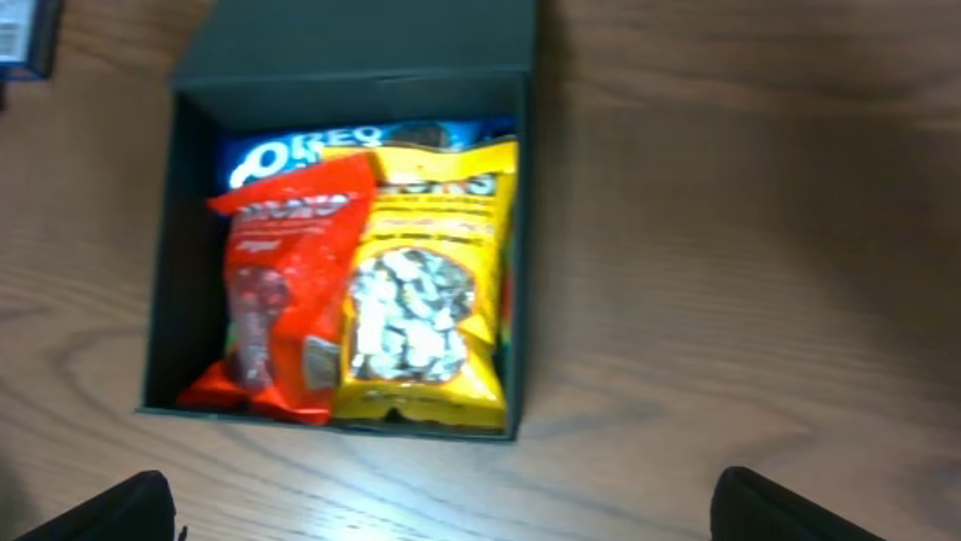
[request] Which side of the yellow packet @ (422, 301), right or left as the camera sees it, would you poke so that it slides closer to the blue packet @ (260, 156)?
[reply] Right.
[request] If this photo were mirrored horizontally, would the yellow packet @ (422, 301) appear to the left or right of the blue packet @ (260, 156)?
[reply] Left.
